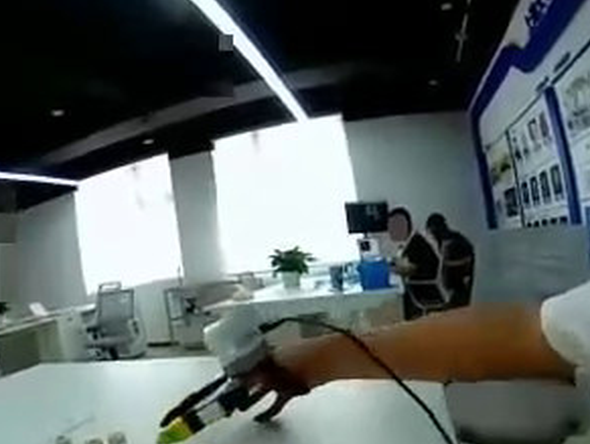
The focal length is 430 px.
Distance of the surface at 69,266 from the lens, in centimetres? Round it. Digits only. 546
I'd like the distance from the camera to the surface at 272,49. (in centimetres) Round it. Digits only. 371
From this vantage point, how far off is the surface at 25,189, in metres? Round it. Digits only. 5.59
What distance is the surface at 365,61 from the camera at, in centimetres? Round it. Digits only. 409
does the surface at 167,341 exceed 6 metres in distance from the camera no
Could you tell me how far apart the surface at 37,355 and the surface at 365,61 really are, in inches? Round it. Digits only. 172
